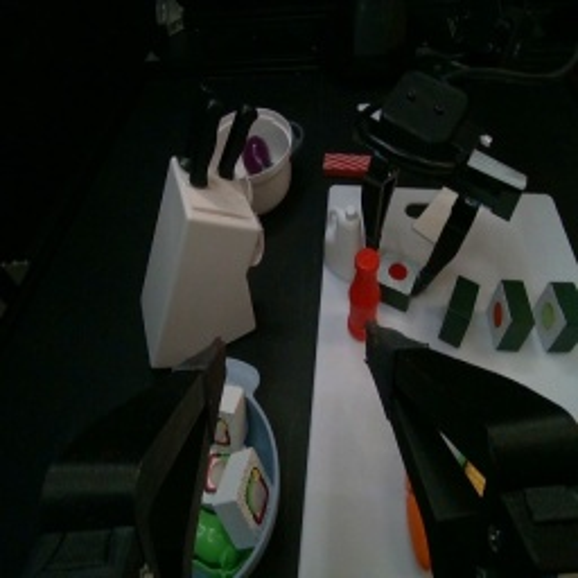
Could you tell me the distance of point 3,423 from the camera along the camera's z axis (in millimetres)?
322

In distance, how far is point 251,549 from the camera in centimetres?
23.6

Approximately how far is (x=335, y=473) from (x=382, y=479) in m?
0.036

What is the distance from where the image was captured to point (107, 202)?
1.523ft

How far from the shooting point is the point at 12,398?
0.334 meters

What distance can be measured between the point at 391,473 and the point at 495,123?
1.314ft

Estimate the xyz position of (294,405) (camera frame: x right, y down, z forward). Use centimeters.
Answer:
(0.4, 7.4, 30.9)

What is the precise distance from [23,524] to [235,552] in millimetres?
179

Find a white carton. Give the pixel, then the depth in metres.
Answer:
(195, 254), 0.271 metres

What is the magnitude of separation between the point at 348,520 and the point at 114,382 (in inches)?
9.09

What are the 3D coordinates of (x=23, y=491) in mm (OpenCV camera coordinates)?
(-220, 124, 290)

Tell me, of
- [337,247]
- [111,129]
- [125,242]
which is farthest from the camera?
[111,129]

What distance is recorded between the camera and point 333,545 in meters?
0.251

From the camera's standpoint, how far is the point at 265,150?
0.455 metres

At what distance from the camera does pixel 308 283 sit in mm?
371

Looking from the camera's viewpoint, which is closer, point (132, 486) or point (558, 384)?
point (132, 486)

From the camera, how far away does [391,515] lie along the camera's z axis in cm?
25.7

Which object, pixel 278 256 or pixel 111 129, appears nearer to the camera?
pixel 278 256
